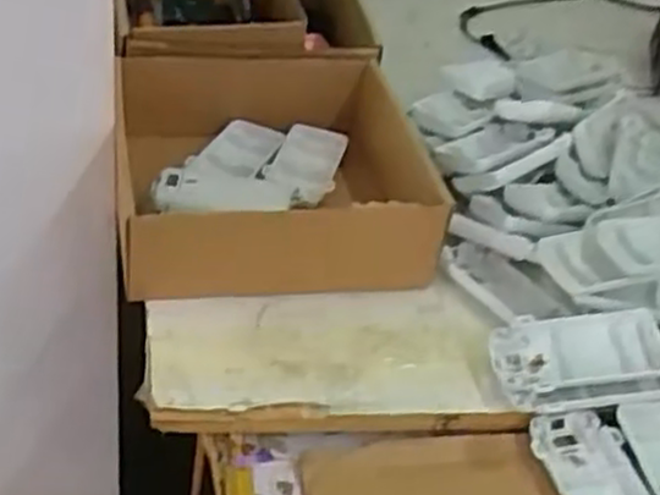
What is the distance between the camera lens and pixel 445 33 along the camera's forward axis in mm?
931

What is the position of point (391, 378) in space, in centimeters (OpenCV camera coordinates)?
(3.6, 7.8, 55.7)

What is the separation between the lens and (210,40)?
67.5 cm

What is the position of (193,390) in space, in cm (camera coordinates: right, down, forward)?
(-7.8, 8.2, 52.6)

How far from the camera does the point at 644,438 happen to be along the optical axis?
54.3cm

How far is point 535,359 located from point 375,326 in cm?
9.7

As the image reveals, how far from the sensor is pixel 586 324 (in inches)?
22.60

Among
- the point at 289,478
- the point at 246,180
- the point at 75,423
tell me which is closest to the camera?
the point at 289,478

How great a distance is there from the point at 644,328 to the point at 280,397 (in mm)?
222

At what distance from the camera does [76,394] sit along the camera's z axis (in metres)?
0.720

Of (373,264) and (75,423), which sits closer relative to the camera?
(373,264)

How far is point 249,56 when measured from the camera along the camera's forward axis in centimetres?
68.6

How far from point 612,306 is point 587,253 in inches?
1.45

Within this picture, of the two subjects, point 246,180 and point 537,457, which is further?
point 246,180

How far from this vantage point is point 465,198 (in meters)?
0.659

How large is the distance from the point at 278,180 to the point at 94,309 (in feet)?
0.543

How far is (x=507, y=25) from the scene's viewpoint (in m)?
0.954

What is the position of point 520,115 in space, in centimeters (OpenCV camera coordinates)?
(13.8, -9.6, 70.7)

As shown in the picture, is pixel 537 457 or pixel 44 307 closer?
pixel 537 457

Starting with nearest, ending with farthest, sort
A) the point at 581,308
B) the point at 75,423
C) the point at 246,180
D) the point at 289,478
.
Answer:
the point at 289,478 → the point at 581,308 → the point at 246,180 → the point at 75,423

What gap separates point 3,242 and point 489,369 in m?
0.327

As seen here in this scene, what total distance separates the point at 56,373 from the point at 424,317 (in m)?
0.295

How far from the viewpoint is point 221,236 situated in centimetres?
56.2
